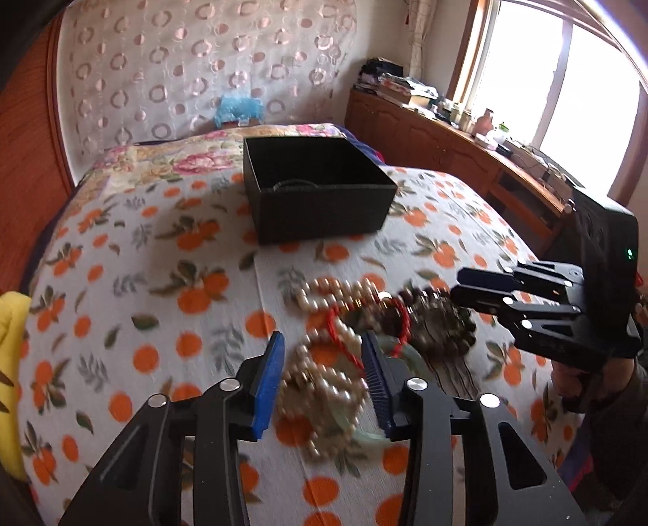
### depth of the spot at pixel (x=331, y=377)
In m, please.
0.13 metres

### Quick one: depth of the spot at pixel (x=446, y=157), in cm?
126 centimetres

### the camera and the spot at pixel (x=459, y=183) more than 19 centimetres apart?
yes

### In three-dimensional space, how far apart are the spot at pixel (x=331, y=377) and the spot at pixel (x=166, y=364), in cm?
11 centimetres

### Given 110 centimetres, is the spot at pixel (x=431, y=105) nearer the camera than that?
no

